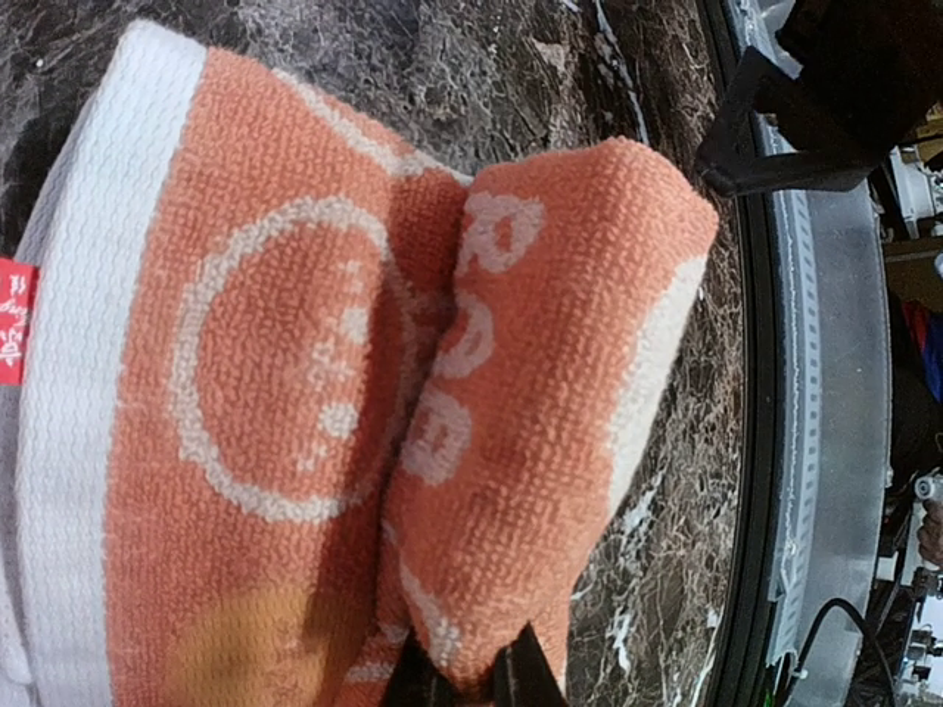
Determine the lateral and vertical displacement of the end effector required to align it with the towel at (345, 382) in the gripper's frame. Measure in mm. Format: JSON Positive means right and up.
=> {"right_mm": -20, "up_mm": 52}
